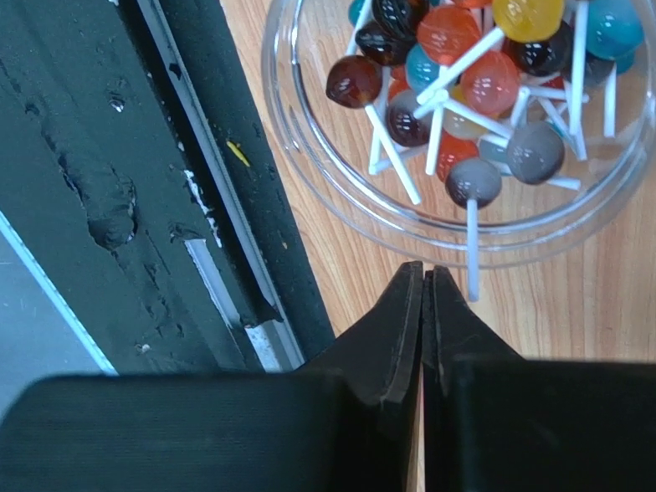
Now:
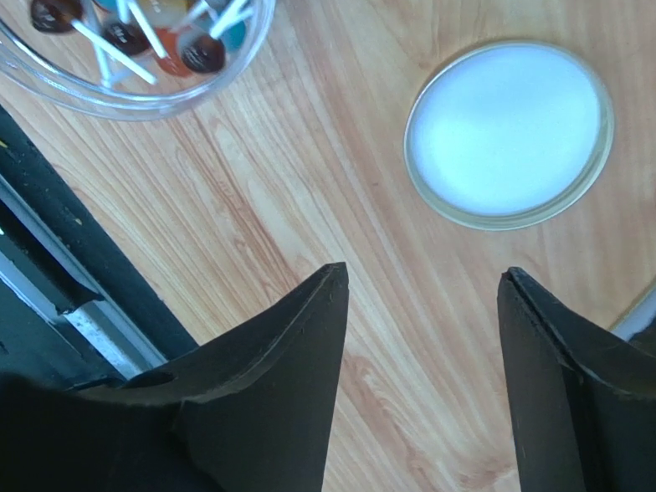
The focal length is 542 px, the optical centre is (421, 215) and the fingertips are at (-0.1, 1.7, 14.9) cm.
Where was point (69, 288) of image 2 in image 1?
[256, 304]
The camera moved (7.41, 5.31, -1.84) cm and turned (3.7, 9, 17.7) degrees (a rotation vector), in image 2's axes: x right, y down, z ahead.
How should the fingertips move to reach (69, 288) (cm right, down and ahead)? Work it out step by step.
In image 1: (256, 304)
Lens distortion: small
With the camera's turn undone = (256, 304) rotated by (-3.7, -9, -17.7) degrees = (200, 410)
Parallax in x = 200 - 69 = 131 px
Pixels from centre = 200 - 421 = -221 px
Depth = (focal length * move right - pixels from centre * move ahead) / parallax = (542 * 7.41 - (-221) * (-1.84)) / 131 = (4016.22 - 406.64) / 131 = 3609.58 / 131 = 27.6 cm
Right of the camera ≈ -18.1 cm
Down from the camera ≈ 3.8 cm
From the fingertips = (right, down, depth) - fingertips = (-18.1, 3.8, 27.6) - (-0.1, 1.7, 14.9) = (-18.0, 2.1, 12.7) cm
Is that point where the fingertips would close? no
